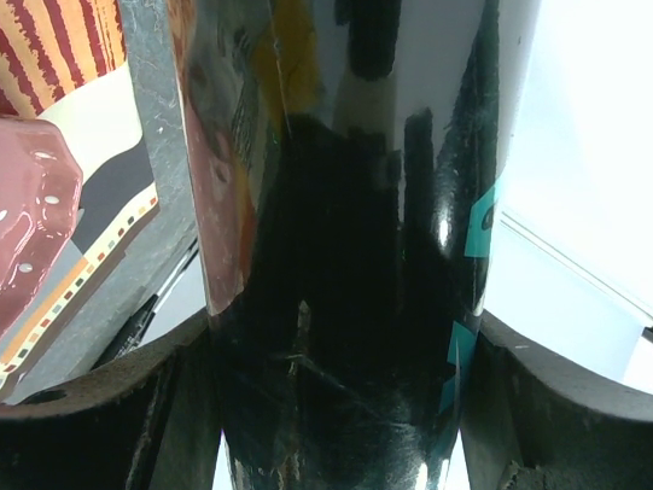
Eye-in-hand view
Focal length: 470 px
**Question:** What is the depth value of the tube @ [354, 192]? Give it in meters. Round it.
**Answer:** ~0.08 meters

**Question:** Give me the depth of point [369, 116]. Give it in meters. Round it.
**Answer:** ~0.07 meters

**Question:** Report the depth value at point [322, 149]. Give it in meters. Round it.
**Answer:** ~0.07 meters

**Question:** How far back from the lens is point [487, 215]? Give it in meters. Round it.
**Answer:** ~0.09 meters

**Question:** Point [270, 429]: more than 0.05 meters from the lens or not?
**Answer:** Yes

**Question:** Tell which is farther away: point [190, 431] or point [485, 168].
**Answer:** Point [190, 431]

